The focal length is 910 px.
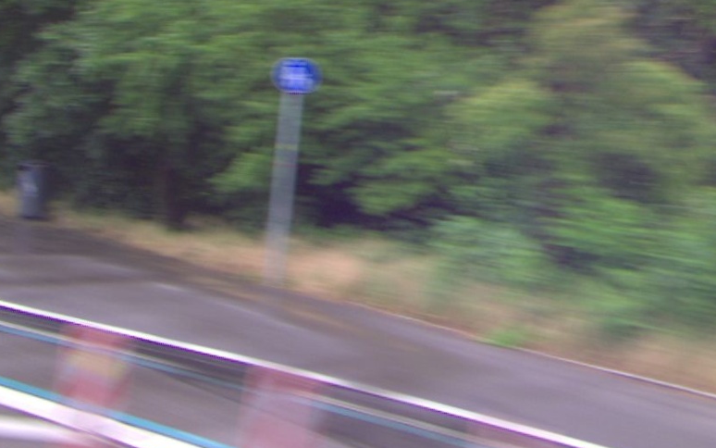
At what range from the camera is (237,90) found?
1215cm

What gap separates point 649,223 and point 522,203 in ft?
4.99

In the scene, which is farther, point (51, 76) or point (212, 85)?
point (51, 76)

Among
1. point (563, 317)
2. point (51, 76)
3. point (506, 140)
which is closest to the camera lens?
point (563, 317)

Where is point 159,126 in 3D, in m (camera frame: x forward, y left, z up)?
(14.08, 2.73, 1.35)

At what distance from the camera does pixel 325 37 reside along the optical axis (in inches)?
500

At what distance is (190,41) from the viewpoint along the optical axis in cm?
1301

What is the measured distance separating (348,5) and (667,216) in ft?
17.9

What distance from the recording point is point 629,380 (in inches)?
312

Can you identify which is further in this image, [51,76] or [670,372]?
[51,76]

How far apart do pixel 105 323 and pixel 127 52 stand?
6429mm

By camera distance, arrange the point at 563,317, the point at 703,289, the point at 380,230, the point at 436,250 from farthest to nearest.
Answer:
the point at 380,230 → the point at 436,250 → the point at 563,317 → the point at 703,289

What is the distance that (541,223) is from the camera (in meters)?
10.4

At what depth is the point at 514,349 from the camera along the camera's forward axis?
355 inches

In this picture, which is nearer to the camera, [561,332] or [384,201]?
[561,332]

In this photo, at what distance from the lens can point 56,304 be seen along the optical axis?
9.54 meters

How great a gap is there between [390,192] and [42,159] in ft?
35.7

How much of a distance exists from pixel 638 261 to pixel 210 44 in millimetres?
6367

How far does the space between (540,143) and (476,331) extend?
11.6ft

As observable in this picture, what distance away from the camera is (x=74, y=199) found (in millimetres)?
20350

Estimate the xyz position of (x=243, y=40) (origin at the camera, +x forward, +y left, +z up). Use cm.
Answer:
(1211, 137, 222)

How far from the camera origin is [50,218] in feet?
59.0

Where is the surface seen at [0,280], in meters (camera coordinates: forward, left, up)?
(10.56, 3.58, -0.56)
